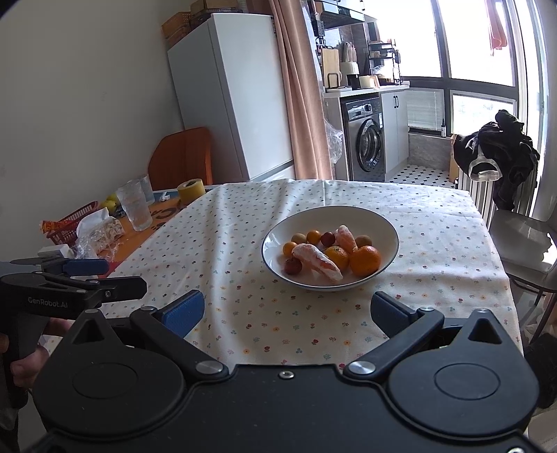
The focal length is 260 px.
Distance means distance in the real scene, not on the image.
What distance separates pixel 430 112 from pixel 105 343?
10.212ft

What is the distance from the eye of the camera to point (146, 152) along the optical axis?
4.366ft

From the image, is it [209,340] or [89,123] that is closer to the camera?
[209,340]

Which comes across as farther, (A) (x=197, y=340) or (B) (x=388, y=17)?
(B) (x=388, y=17)

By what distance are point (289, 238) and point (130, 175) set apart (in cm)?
128.3

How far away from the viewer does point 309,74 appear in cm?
126.0

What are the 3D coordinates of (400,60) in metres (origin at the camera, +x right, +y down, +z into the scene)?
(1.258, -1.859, 2.202)

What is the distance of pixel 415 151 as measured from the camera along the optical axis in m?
2.58

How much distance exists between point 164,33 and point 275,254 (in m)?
1.57

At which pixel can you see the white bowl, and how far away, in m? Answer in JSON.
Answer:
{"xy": [385, 223], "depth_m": 0.398}

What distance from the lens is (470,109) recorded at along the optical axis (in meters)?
2.00

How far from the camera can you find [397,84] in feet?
7.42

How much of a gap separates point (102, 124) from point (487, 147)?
77.03 inches

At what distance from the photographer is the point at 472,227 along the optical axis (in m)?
0.40

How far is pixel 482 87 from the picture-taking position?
5.658 feet

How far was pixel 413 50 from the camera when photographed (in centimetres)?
208.5

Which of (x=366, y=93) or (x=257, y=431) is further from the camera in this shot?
(x=366, y=93)

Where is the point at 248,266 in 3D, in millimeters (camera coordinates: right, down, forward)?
(-64, 60, 430)
